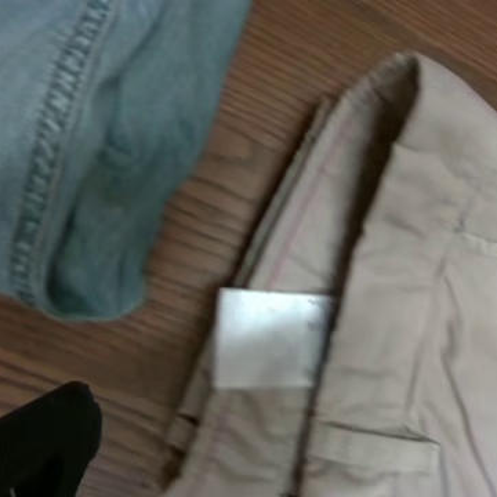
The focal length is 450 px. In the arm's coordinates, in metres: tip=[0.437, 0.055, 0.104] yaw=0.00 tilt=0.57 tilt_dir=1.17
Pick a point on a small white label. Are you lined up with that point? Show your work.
Small white label: pixel (272, 325)
Where the gripper would land: (248, 339)
Gap right in the image ≈ 0.011 m
Gap up in the image ≈ 0.006 m
Image right, in the arm's axes = (cos(yaw), sin(yaw)) = (cos(0.00), sin(0.00)) = (1.000, 0.000)
Image up, in the arm's axes = (-sin(yaw), cos(yaw)) = (0.000, 1.000)
Move = gap right · image right + gap up · image up = 0.011 · (1.000, 0.000) + 0.006 · (0.000, 1.000) = (0.011, 0.006) m
Target = tip + move = (0.437, 0.055) + (0.011, 0.006) = (0.448, 0.061) m
Distance to move = √(0.011² + 0.006²) = 0.013 m
Lined up (within 0.02 m)? 0.013 < 0.02, so yes
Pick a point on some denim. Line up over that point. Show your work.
Denim: pixel (42, 101)
Where the gripper would land: (248, 339)
Gap right in the image ≈ -0.074 m
Gap up in the image ≈ 0.084 m
Image right, in the arm's axes = (cos(yaw), sin(yaw)) = (cos(0.00), sin(0.00)) = (1.000, 0.000)
Image up, in the arm's axes = (-sin(yaw), cos(yaw)) = (0.000, 1.000)
Move = gap right · image right + gap up · image up = -0.074 · (1.000, 0.000) + 0.084 · (0.000, 1.000) = (-0.074, 0.084) m
Target = tip + move = (0.437, 0.055) + (-0.074, 0.084) = (0.363, 0.139) m
Distance to move = √((-0.074)² + 0.084²) = 0.112 m
Lined up before moving (within 0.02 m)? 0.112 ≥ 0.02, so no
